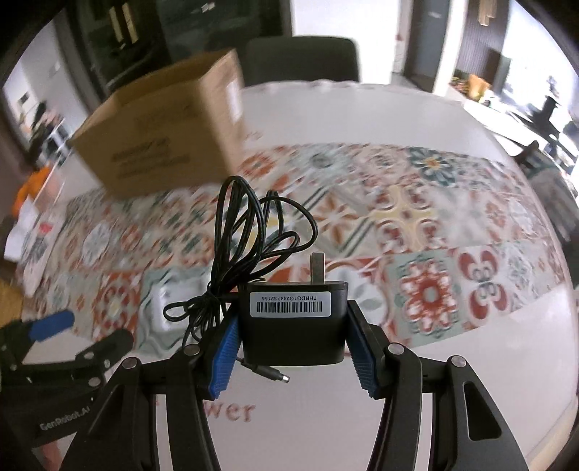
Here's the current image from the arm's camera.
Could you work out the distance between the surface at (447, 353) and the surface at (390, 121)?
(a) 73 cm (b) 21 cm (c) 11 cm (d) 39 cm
d
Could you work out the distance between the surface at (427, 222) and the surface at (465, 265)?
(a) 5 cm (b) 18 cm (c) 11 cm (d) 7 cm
d
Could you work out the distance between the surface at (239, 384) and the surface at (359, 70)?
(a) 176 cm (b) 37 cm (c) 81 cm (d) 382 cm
c
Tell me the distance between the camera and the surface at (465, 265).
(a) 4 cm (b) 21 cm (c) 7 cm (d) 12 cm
b
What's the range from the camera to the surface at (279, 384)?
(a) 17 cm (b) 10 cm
a
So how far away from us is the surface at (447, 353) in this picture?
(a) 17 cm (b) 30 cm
a
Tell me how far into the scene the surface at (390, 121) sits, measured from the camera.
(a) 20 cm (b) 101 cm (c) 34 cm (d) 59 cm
c
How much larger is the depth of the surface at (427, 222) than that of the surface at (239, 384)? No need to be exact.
7 cm
